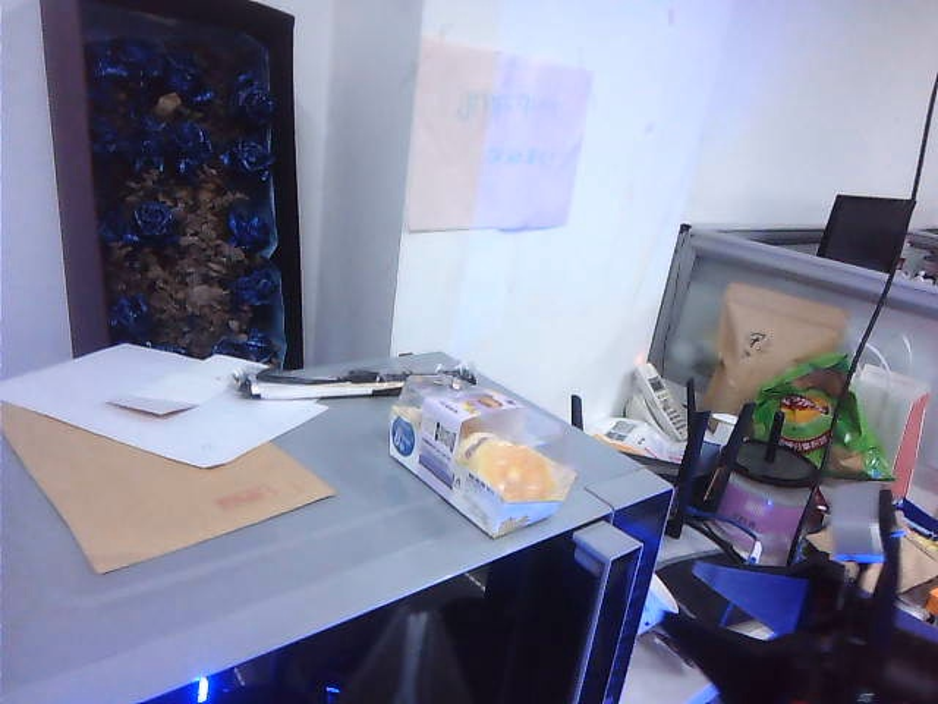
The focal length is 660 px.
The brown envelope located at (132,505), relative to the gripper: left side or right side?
Easy: left.
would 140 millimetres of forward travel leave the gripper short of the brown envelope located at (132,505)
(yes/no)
Yes.
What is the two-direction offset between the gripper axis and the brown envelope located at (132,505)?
Move the gripper 200 millimetres left and 191 millimetres down.
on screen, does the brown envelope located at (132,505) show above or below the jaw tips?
The brown envelope located at (132,505) appears above the jaw tips in the picture.
